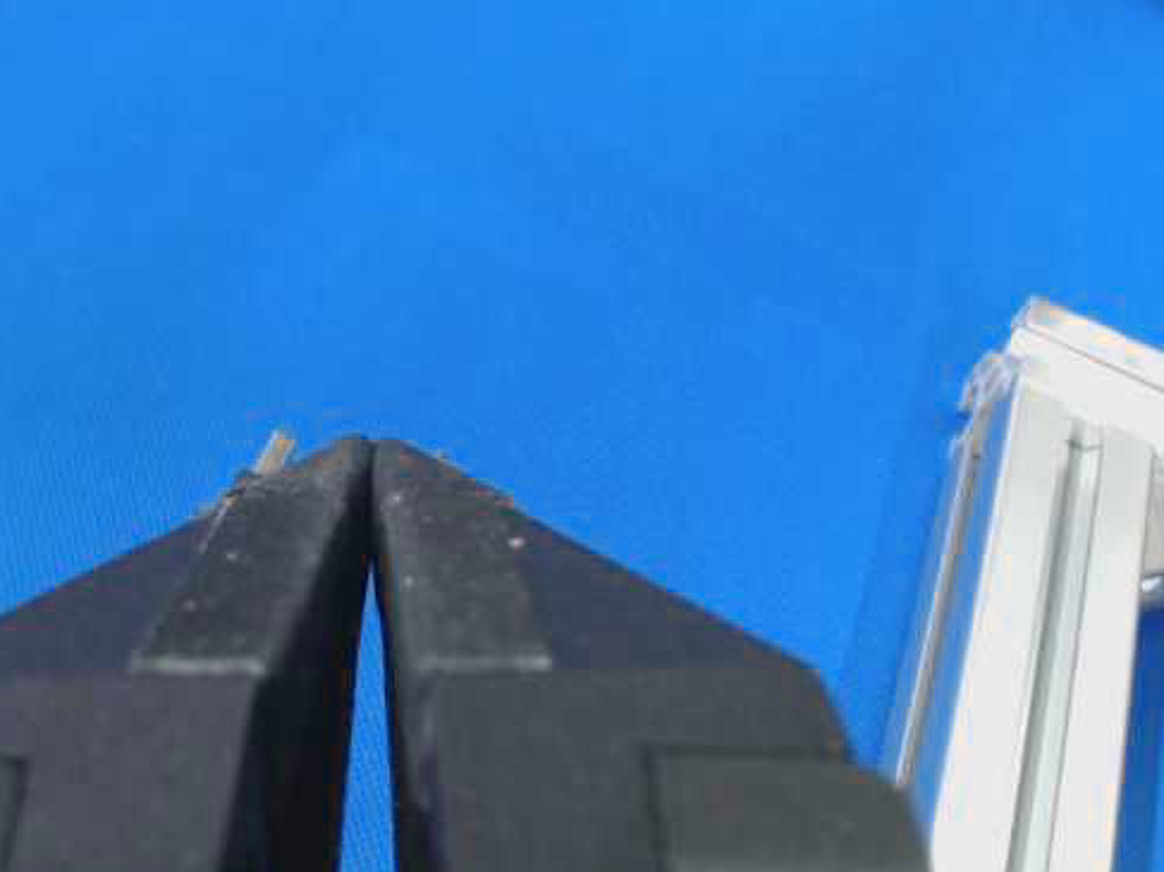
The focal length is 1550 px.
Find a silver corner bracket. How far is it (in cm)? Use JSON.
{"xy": [1007, 729], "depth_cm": 26.1}
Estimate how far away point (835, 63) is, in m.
0.420
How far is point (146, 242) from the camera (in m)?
0.323
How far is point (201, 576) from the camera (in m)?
0.102
